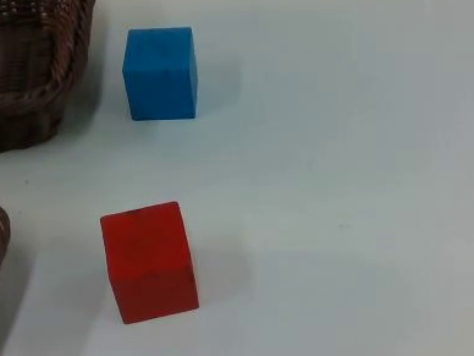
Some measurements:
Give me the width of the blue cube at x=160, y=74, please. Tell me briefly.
Somewhere near 0.053 meters.

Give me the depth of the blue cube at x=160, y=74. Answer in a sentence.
The camera is 0.537 meters from the blue cube at x=160, y=74.

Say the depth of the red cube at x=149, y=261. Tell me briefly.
Estimated at 0.425 meters.

